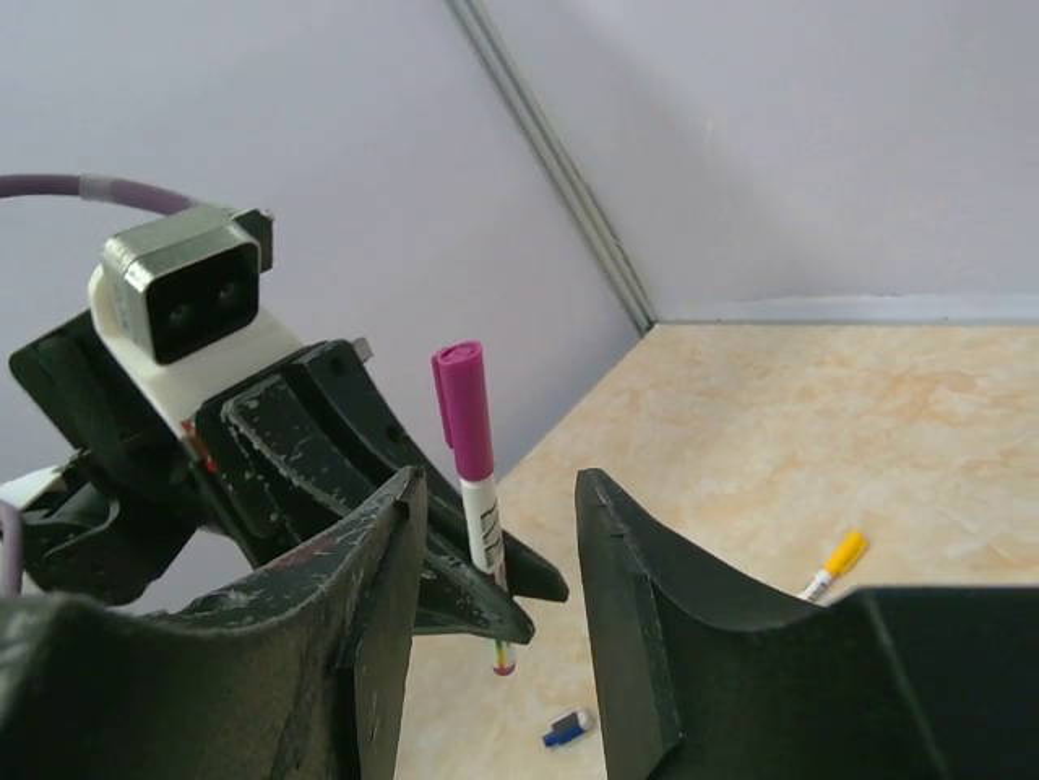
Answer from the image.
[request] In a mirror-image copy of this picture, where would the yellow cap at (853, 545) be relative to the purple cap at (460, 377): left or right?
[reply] left
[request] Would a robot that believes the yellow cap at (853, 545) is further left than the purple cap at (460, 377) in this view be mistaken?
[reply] yes
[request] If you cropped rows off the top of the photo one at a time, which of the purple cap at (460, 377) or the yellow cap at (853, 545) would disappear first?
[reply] the purple cap
